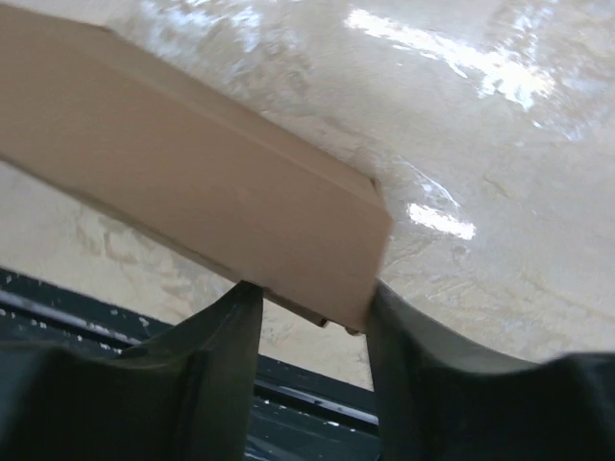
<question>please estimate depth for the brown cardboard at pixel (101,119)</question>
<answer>4.9 in</answer>
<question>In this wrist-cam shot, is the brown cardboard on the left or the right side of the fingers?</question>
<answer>left</answer>
